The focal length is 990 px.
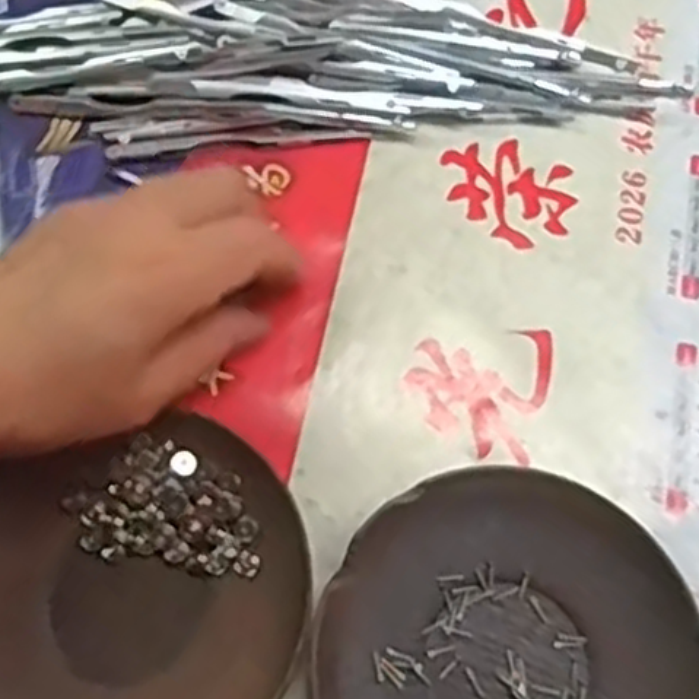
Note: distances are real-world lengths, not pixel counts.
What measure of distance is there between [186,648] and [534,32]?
276mm

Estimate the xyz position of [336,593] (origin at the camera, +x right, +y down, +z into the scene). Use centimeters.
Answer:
(-0.4, 7.5, 32.1)

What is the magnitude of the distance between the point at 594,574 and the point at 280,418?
0.117 meters

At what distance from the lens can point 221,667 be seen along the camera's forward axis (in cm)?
31.7

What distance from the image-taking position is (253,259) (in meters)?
0.319

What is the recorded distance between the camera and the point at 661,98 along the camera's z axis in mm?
399

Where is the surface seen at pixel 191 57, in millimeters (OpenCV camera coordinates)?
(-64, -118, 391)

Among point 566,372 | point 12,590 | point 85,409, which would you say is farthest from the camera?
point 566,372

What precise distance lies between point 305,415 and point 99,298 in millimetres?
95

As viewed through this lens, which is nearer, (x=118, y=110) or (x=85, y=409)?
(x=85, y=409)

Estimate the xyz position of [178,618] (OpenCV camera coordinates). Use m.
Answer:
(-0.054, 0.083, 0.326)

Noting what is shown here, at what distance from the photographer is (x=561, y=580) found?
1.084 ft

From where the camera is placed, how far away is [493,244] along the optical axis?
1.244 feet

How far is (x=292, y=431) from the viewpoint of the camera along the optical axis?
0.353m

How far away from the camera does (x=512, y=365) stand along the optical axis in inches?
14.25

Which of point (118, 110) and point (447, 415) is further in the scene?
point (118, 110)

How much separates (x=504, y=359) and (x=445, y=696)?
0.115 m

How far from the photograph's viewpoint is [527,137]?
0.395 m

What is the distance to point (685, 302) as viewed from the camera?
371mm

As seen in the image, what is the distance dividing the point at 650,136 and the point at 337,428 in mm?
175

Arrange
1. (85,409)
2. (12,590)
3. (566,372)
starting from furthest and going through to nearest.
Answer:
(566,372) → (12,590) → (85,409)

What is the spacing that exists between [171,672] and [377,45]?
0.803ft
